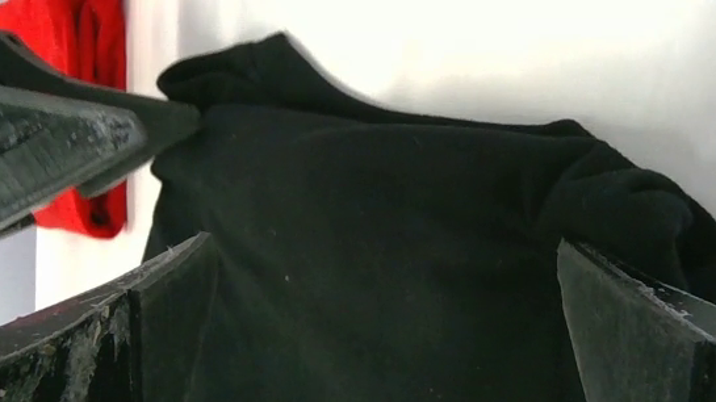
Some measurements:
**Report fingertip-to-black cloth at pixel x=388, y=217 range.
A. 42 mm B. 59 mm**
A

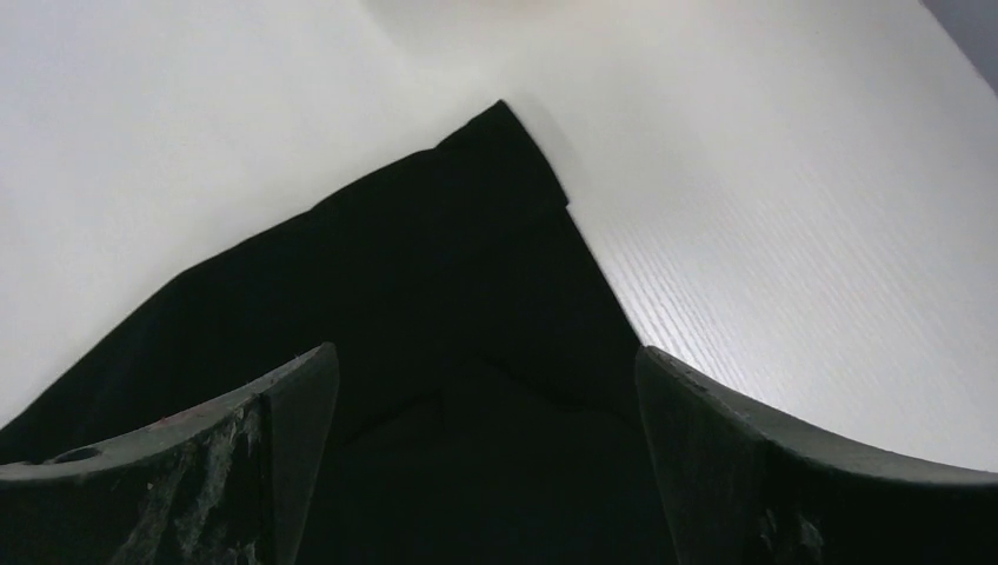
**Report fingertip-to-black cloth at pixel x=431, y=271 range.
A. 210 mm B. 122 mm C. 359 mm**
B

